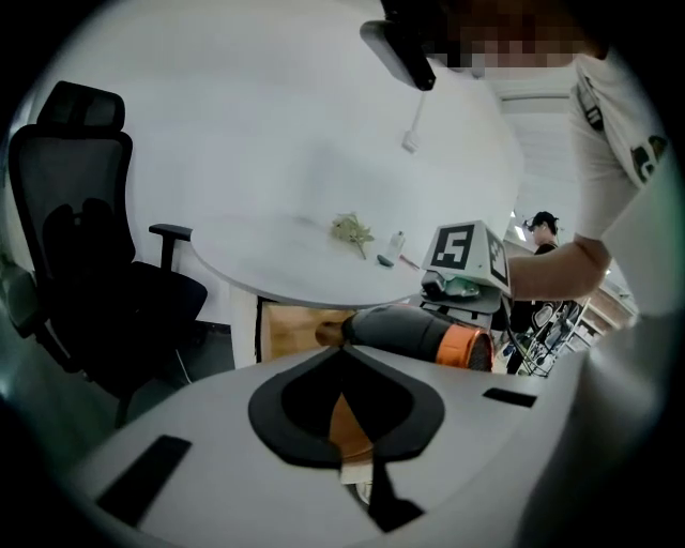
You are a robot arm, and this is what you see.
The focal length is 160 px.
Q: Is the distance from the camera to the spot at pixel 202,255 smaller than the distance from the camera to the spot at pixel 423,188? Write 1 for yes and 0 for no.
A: 1
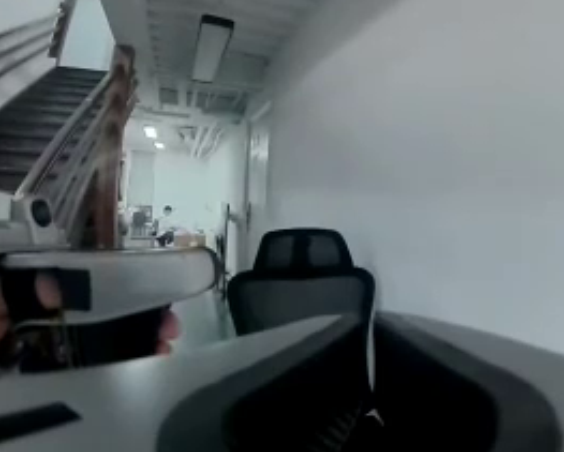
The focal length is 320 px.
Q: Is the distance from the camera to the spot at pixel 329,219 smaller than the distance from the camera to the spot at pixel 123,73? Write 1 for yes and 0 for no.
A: 1
